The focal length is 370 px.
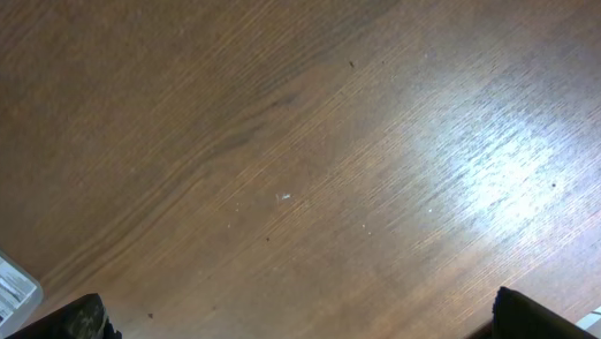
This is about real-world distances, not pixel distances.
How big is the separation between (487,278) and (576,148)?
145mm

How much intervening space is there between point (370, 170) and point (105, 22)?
9.51 inches

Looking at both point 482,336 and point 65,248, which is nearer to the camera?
point 65,248

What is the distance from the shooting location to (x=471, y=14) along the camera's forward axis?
0.302m

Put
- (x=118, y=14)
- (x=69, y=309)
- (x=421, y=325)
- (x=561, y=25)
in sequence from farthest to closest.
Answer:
(x=421, y=325) → (x=561, y=25) → (x=118, y=14) → (x=69, y=309)

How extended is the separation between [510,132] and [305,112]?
181 mm

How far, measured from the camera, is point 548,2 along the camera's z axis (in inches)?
12.01

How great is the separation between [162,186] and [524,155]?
32.0 cm

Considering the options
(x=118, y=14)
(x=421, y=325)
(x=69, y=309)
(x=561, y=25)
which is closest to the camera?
(x=69, y=309)

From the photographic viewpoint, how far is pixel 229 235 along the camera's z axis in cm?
33.5

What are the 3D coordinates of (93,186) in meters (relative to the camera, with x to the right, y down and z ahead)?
(-0.176, 0.014, 0.310)

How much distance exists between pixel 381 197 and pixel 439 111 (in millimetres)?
88

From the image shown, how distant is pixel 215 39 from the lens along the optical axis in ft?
0.945

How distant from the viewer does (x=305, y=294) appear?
0.360m

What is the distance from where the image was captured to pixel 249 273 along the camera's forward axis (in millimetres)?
348

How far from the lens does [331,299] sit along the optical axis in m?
0.364

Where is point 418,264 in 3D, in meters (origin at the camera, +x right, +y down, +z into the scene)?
(0.113, 0.092, 0.362)

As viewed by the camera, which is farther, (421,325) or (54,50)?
(421,325)

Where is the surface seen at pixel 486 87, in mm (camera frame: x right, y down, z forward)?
(155, -69, 319)

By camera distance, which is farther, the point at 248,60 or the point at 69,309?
the point at 248,60

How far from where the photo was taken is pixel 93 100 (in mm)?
291

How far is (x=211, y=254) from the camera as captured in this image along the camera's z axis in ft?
1.109

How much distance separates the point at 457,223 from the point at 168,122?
27.4 cm
